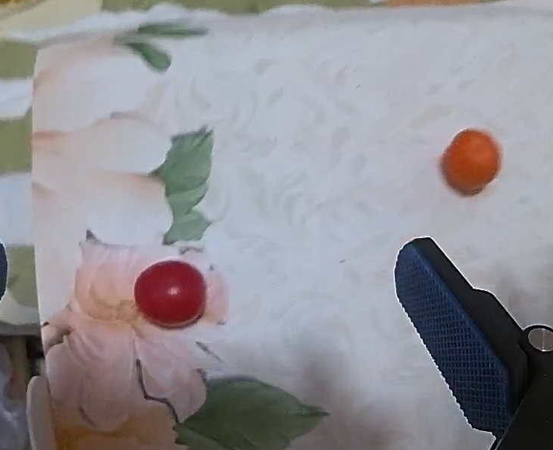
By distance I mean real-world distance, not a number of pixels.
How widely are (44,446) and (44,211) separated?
0.405 ft

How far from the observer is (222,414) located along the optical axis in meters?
0.211

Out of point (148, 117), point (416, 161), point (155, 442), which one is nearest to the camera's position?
point (155, 442)

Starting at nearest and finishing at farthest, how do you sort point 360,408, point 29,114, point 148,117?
point 360,408 → point 148,117 → point 29,114

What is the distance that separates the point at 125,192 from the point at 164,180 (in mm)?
22

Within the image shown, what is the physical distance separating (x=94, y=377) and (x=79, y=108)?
0.506 ft

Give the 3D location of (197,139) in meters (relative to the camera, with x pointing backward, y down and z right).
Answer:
(-0.258, -0.048, -0.045)

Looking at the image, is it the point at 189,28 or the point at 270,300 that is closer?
the point at 270,300

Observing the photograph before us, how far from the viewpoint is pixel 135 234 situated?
0.233 meters

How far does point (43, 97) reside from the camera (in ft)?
0.806

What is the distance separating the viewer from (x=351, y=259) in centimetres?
25.1

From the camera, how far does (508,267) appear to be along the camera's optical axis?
0.266m

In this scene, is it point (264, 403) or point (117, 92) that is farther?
point (117, 92)

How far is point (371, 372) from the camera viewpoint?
0.758 feet

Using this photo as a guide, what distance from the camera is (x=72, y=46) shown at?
26.5 centimetres

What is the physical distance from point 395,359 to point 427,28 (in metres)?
0.245

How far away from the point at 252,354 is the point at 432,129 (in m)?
0.181

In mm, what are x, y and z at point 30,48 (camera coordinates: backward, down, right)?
(-463, -199, -291)

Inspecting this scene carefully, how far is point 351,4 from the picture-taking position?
1.669 ft

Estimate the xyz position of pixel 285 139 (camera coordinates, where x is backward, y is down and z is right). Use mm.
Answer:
(-269, -50, 5)

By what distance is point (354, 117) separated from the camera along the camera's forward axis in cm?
28.4

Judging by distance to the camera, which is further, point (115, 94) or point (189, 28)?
point (189, 28)
